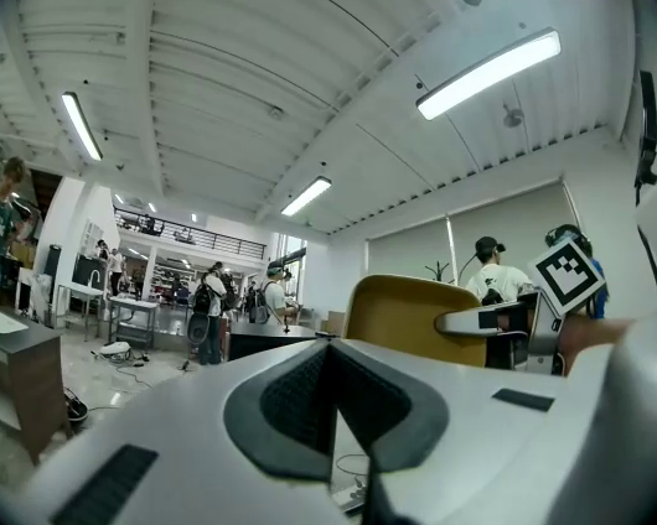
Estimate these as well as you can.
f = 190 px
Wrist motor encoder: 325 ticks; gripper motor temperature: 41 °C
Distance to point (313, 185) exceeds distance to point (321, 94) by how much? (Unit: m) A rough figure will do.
0.8m.
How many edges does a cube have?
12 edges
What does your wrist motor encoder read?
325 ticks
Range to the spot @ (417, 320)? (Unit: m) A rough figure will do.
0.2m.
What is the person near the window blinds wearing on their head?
Cap
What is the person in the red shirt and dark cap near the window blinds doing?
That person's shirt is white, not red.
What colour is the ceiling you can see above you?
White
